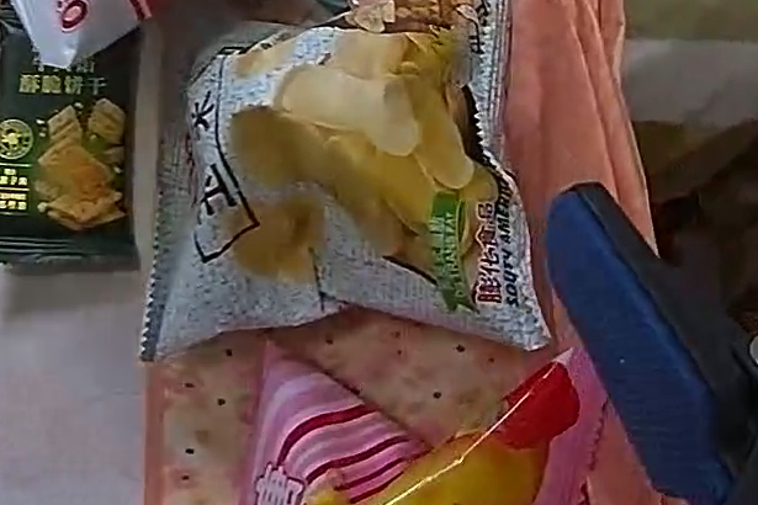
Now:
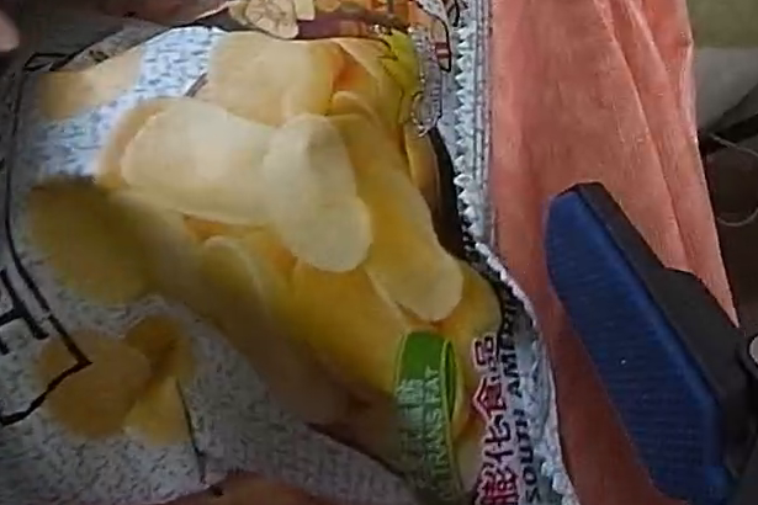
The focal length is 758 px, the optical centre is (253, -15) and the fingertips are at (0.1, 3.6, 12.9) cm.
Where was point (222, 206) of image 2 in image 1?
[338, 121]
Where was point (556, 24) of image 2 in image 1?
[545, 13]
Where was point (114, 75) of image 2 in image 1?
[278, 54]
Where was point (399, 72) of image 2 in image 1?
[444, 51]
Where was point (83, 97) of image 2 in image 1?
[261, 66]
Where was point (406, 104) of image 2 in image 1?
[447, 70]
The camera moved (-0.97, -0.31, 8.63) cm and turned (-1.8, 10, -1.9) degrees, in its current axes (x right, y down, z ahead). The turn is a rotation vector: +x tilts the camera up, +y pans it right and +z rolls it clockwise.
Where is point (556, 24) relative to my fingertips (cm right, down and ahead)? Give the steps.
Match in image 1: (545, 13)
Lens distortion: significant, but it mostly cancels in the depth
Corrected for the turn = (545, 13) rotated by (1.8, -10, 1.9) degrees = (400, -5)
Disparity in x = 400 - 556 = -156 px
Pixels from centre = 400 - 253 = 147 px
Depth = (focal length * move right - pixels from centre * move ahead) / disparity = (758 * (-0.97) - 147 * 8.63) / (-156) = (-735.26 - 1268.61) / (-156) = -2003.87 / (-156) = 12.8 cm
Right of the camera ≈ 5.4 cm
Down from the camera ≈ 0.7 cm
From the fingertips = (right, down, depth) - fingertips = (5.4, 0.7, 12.8) - (0.1, 3.6, 12.9) = (5.3, -2.9, -0.1) cm
Would the fingertips close on that exact spot? no
